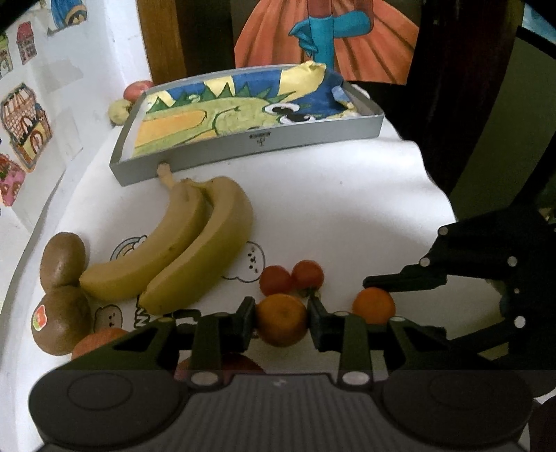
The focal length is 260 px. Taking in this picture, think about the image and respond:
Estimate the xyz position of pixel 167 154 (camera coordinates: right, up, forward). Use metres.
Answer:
(-0.127, 0.098, 0.259)

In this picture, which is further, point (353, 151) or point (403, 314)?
point (353, 151)

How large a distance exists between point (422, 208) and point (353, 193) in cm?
8.1

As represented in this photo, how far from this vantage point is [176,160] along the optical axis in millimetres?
271

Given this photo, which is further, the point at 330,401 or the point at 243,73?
the point at 243,73

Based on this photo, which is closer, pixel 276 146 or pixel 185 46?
pixel 276 146

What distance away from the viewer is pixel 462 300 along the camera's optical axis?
0.189m

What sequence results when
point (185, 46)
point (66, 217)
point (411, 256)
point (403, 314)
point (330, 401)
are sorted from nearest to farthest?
point (330, 401), point (403, 314), point (411, 256), point (66, 217), point (185, 46)

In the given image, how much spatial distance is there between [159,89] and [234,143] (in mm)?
278

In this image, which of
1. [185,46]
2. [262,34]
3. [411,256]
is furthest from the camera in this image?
[262,34]

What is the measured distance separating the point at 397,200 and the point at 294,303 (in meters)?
0.179

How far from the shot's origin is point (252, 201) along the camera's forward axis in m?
0.255

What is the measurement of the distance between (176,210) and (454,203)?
0.923 m

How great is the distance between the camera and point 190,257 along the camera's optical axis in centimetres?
18.0

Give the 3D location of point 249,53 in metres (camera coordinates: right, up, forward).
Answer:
(-0.090, 0.543, 0.596)

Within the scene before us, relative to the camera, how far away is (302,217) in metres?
0.243

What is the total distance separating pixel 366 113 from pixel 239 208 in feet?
0.819

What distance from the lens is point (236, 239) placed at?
7.98 inches

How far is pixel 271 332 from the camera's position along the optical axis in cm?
14.1

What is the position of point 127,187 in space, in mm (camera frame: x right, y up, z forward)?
(-191, 67, 274)

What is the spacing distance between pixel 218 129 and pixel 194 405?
35.0 cm

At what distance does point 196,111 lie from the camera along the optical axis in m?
0.370

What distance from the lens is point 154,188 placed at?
27.0 centimetres
